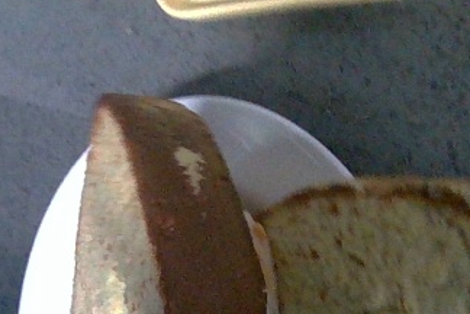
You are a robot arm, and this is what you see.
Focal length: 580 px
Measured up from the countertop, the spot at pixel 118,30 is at 0 cm.
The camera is 18 cm above the countertop.
